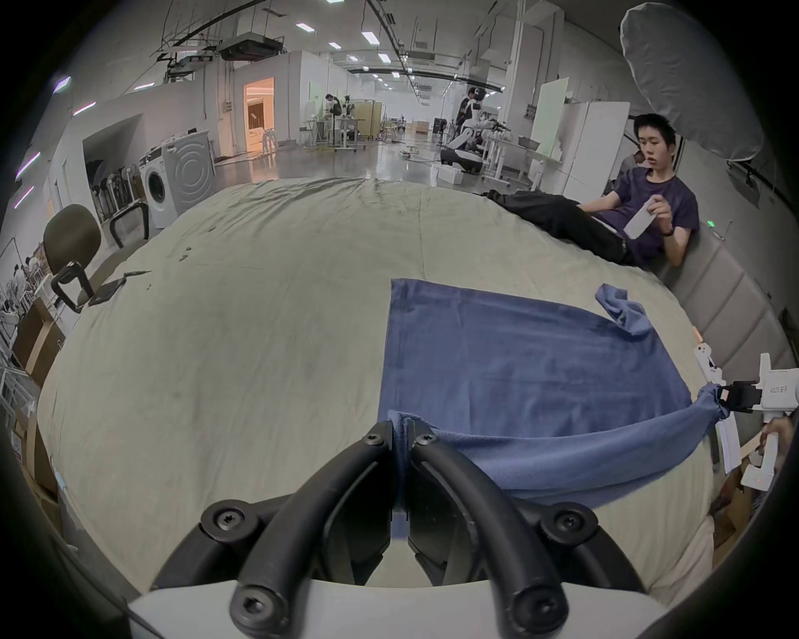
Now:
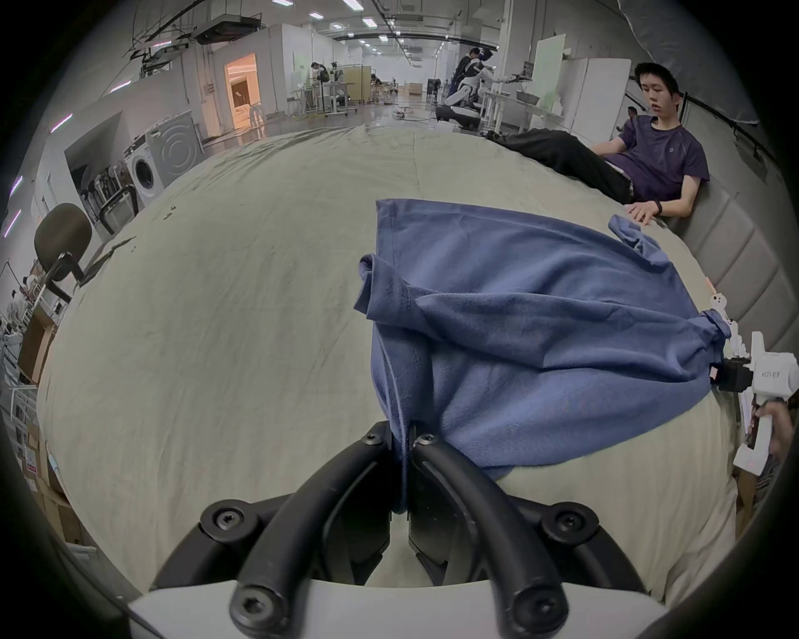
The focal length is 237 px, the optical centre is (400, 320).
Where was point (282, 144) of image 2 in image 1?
[296, 194]
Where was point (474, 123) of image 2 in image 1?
[476, 167]
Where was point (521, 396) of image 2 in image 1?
hidden
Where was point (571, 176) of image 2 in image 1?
[565, 239]
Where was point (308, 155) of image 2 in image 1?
[320, 215]
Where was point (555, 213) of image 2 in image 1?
[545, 292]
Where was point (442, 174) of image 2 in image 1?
[444, 251]
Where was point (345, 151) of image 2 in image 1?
[355, 214]
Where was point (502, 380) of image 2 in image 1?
hidden
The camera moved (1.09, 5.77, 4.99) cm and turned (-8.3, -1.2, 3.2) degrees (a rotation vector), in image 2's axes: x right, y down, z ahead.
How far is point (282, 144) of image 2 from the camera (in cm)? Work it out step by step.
In image 1: (296, 194)
Lens distortion: too large to triangulate
Depth ≈ 51.5 cm
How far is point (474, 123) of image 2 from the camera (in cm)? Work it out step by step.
In image 1: (476, 167)
Lens distortion: too large to triangulate
Depth ≈ 270.0 cm
